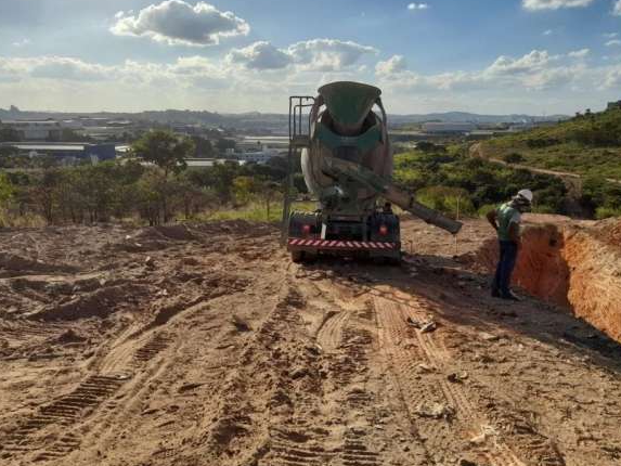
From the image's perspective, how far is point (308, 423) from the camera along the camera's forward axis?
3.95 meters

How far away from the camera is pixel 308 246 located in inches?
366

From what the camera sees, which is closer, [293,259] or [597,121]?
[293,259]

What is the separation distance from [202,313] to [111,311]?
1.14 meters

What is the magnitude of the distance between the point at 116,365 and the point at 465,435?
317 centimetres

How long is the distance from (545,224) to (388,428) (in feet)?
36.7

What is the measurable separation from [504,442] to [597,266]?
8443 millimetres

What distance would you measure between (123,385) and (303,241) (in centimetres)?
527

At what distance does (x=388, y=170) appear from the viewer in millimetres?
9946

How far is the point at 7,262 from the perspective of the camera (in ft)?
27.8

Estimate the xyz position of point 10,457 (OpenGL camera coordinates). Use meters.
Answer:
(-1.93, -1.44, -3.46)

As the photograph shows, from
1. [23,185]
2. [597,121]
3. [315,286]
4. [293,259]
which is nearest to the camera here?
[315,286]

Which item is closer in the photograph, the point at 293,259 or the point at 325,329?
the point at 325,329

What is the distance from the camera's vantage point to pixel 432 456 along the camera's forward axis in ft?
11.7

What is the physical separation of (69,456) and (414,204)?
6.91 metres

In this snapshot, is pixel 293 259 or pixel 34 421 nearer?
pixel 34 421

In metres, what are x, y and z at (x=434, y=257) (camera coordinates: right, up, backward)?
(2.66, -0.52, -11.31)

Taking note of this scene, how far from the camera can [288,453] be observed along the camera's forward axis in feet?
11.6

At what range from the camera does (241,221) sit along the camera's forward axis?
573 inches

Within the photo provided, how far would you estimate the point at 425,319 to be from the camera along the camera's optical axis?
21.5 feet

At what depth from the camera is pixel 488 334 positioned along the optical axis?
6.05 meters

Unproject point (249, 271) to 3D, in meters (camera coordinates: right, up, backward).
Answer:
(-1.06, -0.67, -9.25)

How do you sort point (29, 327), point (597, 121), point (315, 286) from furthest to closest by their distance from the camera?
point (597, 121) > point (315, 286) > point (29, 327)
